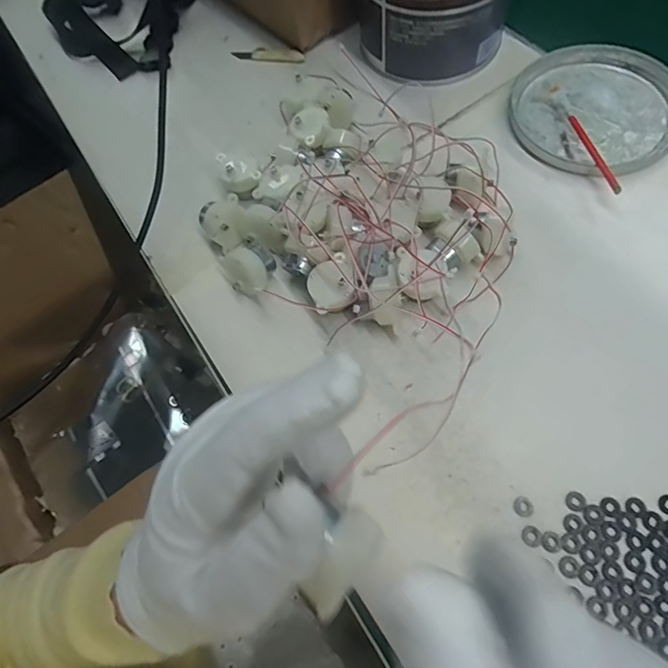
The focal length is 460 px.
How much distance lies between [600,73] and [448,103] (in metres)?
0.13

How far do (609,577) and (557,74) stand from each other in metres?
0.39

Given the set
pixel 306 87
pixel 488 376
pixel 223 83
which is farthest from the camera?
pixel 223 83

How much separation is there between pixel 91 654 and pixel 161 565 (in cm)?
11.2

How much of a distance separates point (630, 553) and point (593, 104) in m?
0.34

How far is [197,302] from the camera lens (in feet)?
1.12

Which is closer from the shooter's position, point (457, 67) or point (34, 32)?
point (457, 67)

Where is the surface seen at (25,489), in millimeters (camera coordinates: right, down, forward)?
(-419, 211, 620)

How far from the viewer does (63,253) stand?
0.63 metres

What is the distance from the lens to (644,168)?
341 mm

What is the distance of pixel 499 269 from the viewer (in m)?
0.32

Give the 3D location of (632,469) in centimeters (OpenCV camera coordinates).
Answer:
(17.2, 7.8, 26.4)

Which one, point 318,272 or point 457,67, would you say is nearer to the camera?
point 318,272

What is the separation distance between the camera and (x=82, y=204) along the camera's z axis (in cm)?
60.5

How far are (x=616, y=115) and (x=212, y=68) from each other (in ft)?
1.19

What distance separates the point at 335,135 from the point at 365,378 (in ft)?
0.63

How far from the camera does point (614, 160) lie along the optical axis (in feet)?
1.14

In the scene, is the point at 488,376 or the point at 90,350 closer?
the point at 488,376

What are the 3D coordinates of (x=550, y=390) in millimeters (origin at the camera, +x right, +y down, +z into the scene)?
(137, 36, 289)

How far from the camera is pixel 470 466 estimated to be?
0.27 meters

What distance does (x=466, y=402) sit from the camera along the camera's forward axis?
28.7cm

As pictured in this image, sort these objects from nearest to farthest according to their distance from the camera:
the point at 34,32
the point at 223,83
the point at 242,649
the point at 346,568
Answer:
the point at 346,568
the point at 242,649
the point at 223,83
the point at 34,32

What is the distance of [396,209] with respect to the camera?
12.76 inches
